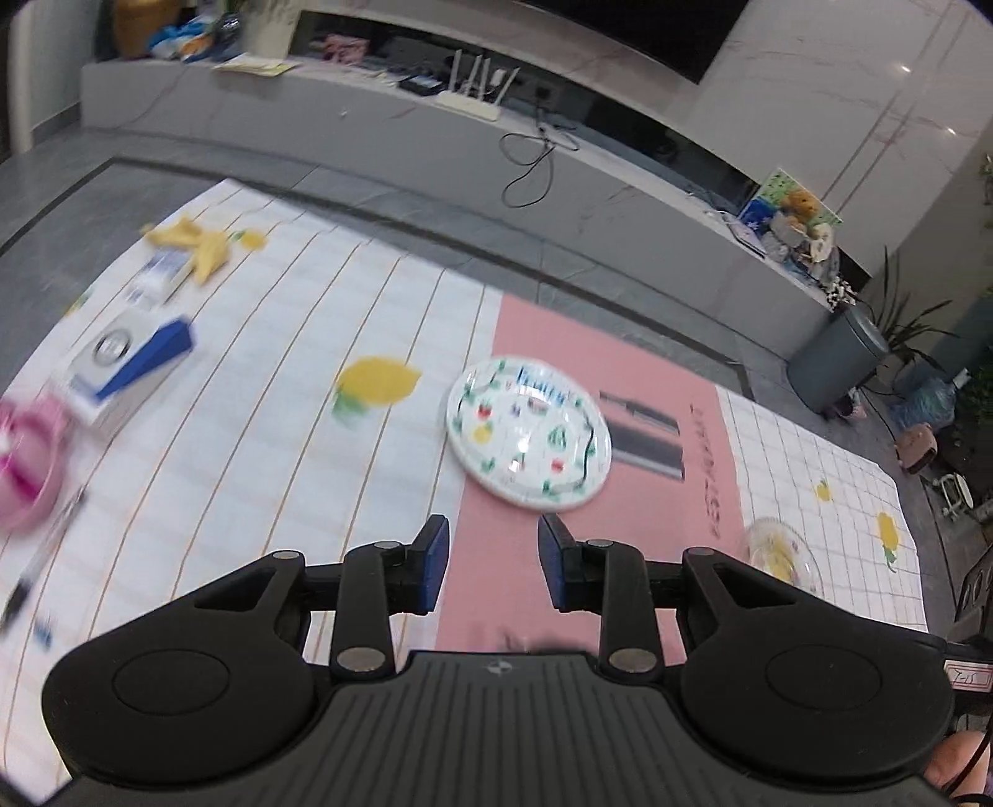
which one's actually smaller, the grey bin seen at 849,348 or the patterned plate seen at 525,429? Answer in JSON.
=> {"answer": "patterned plate"}
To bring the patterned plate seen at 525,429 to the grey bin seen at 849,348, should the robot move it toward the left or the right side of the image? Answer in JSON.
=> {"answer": "right"}
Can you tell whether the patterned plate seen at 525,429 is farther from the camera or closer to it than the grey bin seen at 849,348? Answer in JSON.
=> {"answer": "closer"}
